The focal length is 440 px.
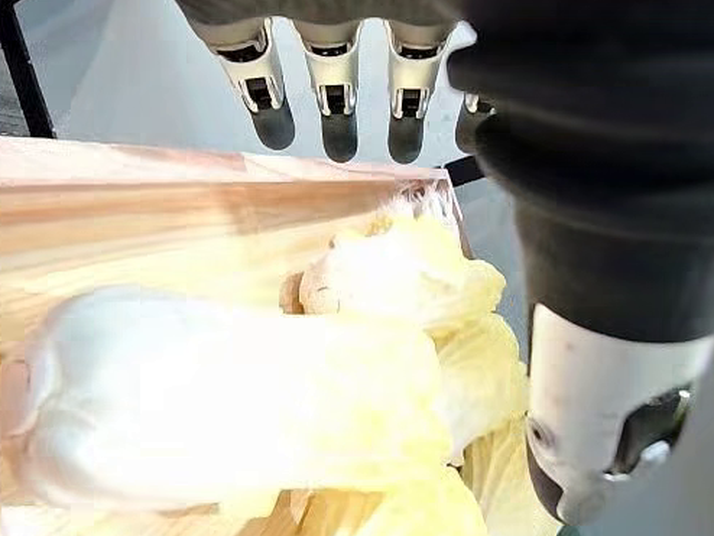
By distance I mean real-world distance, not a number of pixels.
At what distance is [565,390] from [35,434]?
0.349ft

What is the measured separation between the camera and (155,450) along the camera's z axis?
103mm

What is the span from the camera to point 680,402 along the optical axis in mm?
72

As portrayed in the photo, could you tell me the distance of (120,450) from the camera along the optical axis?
0.325 feet

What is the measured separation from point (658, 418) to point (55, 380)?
4.69 inches

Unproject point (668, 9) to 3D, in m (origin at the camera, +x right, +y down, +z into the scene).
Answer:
(0.032, -0.027, 0.043)

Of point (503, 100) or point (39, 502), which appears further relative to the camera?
point (39, 502)

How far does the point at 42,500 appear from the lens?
0.10m

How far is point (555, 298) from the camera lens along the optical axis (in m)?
0.07

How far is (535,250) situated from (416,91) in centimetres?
10.1

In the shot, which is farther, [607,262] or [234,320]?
[234,320]

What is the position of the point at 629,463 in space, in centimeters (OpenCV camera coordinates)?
(5.3, 3.8, 8.2)

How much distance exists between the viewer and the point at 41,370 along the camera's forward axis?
9.7 cm

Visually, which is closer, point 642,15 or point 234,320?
point 642,15

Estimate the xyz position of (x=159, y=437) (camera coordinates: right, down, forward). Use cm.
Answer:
(-4.5, 3.9, 10.4)

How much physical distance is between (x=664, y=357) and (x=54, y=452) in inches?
4.59

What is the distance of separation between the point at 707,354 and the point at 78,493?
12.5 cm

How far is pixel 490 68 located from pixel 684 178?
0.03 metres

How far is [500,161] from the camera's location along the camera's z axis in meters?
0.06

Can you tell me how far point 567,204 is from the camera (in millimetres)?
59

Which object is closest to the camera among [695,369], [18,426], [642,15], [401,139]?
[642,15]

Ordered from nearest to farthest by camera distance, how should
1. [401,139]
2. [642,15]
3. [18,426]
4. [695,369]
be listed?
[642,15] < [695,369] < [18,426] < [401,139]

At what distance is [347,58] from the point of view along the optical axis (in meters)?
0.14
